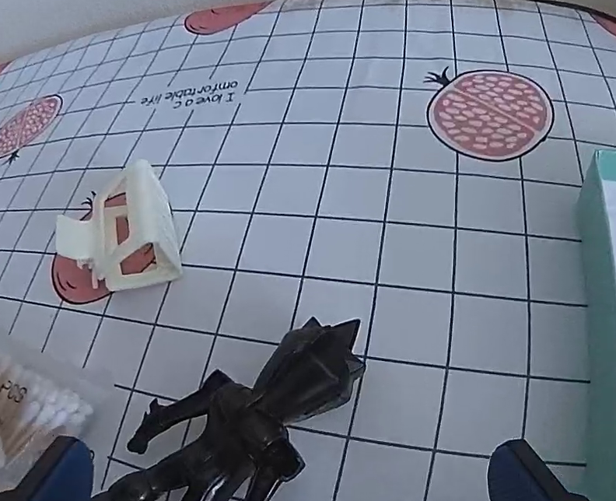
**Question:** please estimate depth for the point at (x=454, y=46)
Give it in cm.
**Answer:** 25.1

**Question:** The point at (x=573, y=219) — depth? Give it in cm.
**Answer:** 17.6

**Question:** How far away does the point at (x=446, y=320) sit from the point where this was shot? Give it in cm.
**Answer:** 16.5

**Question:** how far the point at (x=573, y=219) from the point at (x=454, y=46)
Give it in cm.
**Answer:** 13.1

**Question:** which one is more distant the point at (x=87, y=367) or the point at (x=43, y=237)
**Answer:** point at (x=43, y=237)

**Question:** What is the distance between the camera and the point at (x=529, y=104)? Give it in cm.
**Answer:** 21.5

**Question:** Would you say the point at (x=103, y=255) lies more than 50 centimeters from where the camera is? True or false?
**Answer:** False

**Question:** How far do you reckon the point at (x=446, y=320) is from the point at (x=87, y=367)? Give it in cm.
**Answer:** 14.7

